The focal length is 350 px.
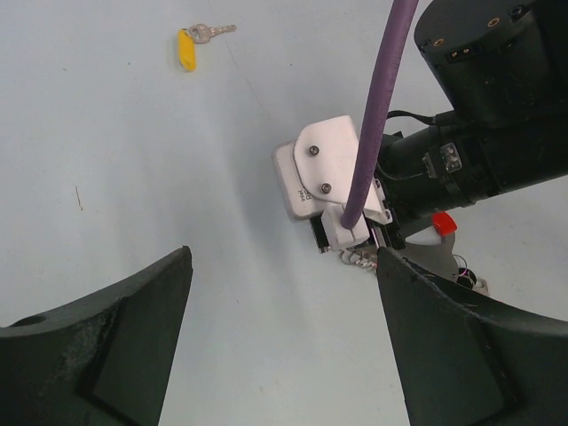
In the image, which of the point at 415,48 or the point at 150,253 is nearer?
the point at 150,253

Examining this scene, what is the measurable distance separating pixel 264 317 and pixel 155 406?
21.4 cm

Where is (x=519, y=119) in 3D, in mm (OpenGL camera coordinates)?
(113, 47, -167)

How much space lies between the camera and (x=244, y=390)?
301mm

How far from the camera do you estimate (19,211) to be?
31.7cm

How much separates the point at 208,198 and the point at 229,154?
0.052 m

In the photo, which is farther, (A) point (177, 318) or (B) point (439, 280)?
(A) point (177, 318)

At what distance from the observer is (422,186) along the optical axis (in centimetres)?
21.9

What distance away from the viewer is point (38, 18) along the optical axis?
0.374 meters

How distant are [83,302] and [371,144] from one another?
119mm

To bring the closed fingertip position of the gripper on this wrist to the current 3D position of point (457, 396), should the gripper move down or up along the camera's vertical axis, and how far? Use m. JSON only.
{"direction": "down", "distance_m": 0.024}

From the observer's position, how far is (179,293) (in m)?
0.132

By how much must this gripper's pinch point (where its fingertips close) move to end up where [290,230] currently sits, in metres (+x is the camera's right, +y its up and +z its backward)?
(0.005, 0.003, -0.195)

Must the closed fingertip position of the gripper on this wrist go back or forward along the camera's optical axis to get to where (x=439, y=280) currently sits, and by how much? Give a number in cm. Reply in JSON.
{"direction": "back", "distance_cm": 4.5}

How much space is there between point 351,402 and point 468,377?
269 millimetres

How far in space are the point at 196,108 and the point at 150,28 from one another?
0.115 metres

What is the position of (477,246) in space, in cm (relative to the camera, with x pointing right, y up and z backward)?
(20.2, -3.2, -36.5)

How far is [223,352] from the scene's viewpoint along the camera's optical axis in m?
0.307

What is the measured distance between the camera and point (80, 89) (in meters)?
0.358

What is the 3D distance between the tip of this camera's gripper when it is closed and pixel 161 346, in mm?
59

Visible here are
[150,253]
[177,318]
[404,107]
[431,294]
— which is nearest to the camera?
[431,294]

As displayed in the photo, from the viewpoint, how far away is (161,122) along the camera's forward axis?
36.0 centimetres

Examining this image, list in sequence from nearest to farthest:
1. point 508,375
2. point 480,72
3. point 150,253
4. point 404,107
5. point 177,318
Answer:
point 508,375, point 177,318, point 480,72, point 150,253, point 404,107

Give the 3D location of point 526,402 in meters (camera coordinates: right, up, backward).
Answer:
(0.042, -0.033, -0.061)

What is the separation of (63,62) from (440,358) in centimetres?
43.8

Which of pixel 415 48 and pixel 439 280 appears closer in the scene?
pixel 439 280

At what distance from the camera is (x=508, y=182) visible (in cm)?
19.4
